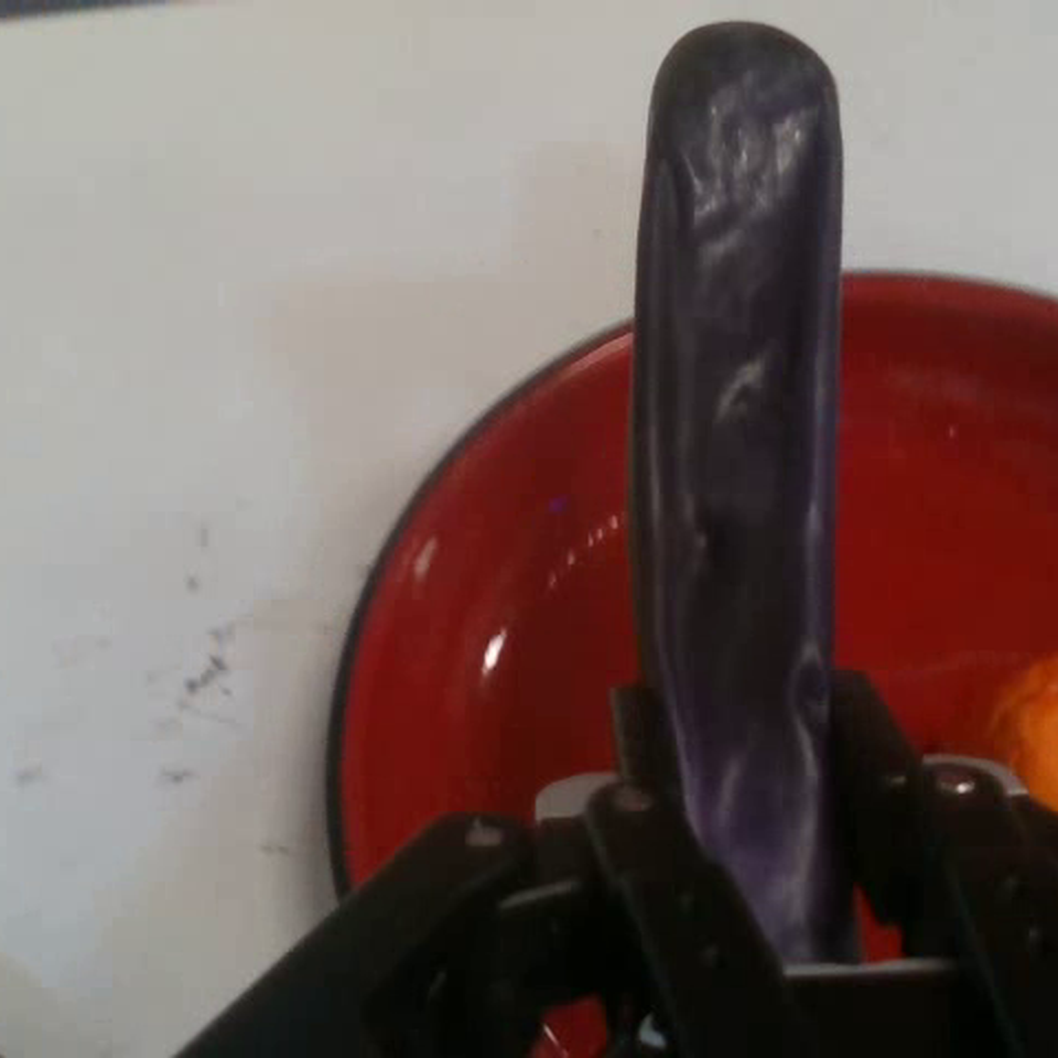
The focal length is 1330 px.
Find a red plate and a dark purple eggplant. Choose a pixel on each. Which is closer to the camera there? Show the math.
Red plate: at (1021, 435), depth ≈ 34.2 cm
Dark purple eggplant: at (743, 186), depth ≈ 18.7 cm
Depths: 18.7 < 34.2
Closer to the camera: dark purple eggplant
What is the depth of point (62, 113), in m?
0.440
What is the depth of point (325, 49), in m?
0.446
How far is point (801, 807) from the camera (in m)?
0.172
